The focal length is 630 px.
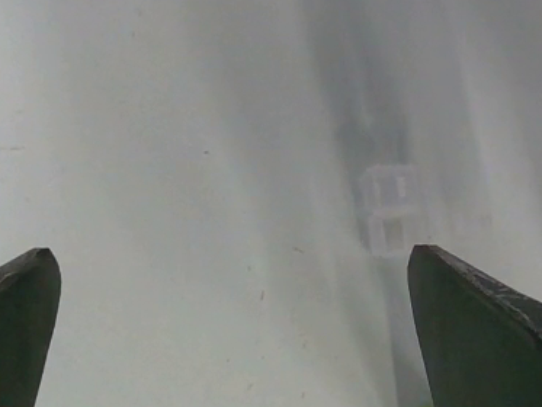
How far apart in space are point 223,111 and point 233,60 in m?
0.035

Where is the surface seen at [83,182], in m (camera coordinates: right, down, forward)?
(-0.098, -0.011, 0.319)

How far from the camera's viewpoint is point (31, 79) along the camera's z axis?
12.37 inches

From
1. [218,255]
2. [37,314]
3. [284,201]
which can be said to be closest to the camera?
[37,314]

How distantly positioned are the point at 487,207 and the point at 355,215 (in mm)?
127

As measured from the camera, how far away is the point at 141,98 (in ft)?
1.131

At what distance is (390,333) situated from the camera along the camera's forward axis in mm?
407

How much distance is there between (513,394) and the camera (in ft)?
0.317

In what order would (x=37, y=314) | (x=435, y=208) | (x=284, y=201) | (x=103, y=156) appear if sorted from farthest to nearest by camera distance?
(x=435, y=208) > (x=284, y=201) > (x=103, y=156) > (x=37, y=314)

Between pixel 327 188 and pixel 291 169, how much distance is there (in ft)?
0.094

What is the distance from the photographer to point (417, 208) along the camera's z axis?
1.442 ft

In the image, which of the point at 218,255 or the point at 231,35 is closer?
the point at 218,255

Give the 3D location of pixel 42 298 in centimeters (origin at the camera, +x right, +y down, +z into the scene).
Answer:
(-5.1, 2.1, 13.7)

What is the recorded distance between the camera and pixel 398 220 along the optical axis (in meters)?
0.428

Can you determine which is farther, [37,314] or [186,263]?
[186,263]

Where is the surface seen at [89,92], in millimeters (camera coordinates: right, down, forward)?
(-98, -60, 329)

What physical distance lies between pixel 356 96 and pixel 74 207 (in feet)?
0.684

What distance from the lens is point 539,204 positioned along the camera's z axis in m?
0.510

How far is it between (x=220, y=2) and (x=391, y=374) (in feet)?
0.843

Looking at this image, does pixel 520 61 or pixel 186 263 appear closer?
pixel 186 263

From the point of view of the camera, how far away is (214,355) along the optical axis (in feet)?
1.121

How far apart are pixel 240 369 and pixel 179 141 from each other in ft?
0.432

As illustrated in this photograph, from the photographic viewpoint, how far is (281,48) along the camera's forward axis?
403 millimetres
